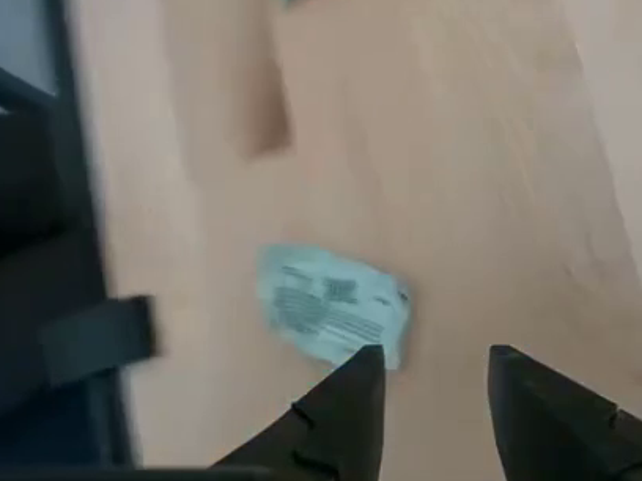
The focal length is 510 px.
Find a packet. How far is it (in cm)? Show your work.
Position in the image: (335, 307)
Endpoints: (314, 357), (348, 256)
Size in the image = √((348 − 314)² + (357 − 256)²) = 107 px
Physical size ≈ 3.4 cm
Depth = focal length × physical size ÷ size in the image = 510 × 3.4 ÷ 107 = 16.2 cm
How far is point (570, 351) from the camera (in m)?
0.139
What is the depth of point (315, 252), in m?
0.165
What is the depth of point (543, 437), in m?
0.076
